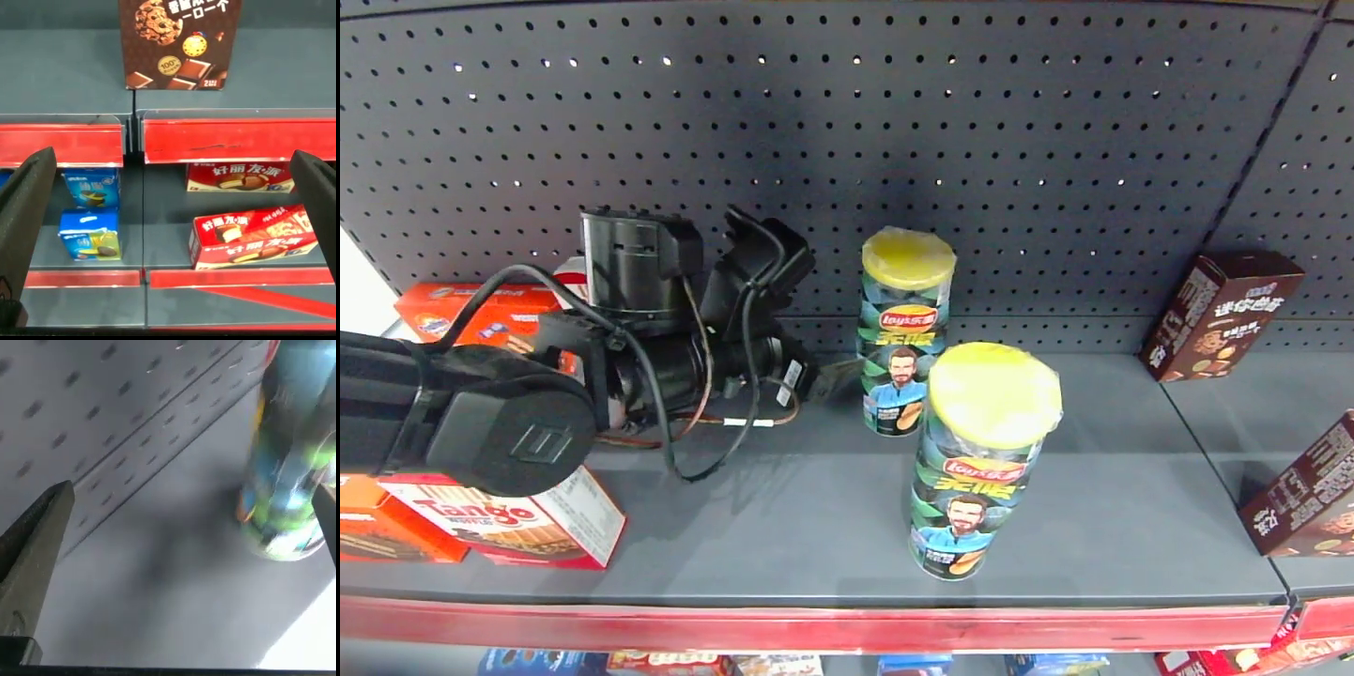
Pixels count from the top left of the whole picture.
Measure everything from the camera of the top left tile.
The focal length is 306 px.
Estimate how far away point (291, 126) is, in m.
0.296
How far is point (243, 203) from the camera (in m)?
0.696
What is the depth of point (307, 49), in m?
0.346
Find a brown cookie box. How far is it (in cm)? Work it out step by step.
Location: (177, 42)
Edge pixels: (122, 44), (233, 44)
Apparent size = 233 - 122 = 111 px
Actual size: about 9.6 cm
Depth = focal length * actual size / apparent size = 306 * 9.6 / 111 = 26.5 cm
